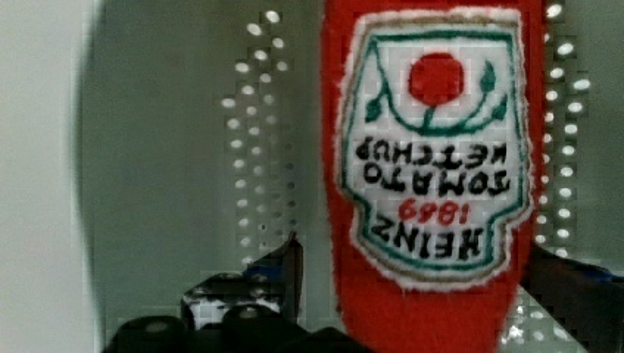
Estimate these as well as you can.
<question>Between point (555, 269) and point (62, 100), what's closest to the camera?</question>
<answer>point (555, 269)</answer>
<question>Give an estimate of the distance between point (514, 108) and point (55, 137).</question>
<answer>around 182mm</answer>
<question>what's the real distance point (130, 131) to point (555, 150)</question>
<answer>around 180mm</answer>
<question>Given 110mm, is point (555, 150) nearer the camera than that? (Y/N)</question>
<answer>N</answer>
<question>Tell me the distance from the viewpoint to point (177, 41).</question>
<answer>around 188mm</answer>
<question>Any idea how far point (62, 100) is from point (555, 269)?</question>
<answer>around 200mm</answer>
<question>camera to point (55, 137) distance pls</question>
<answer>around 197mm</answer>
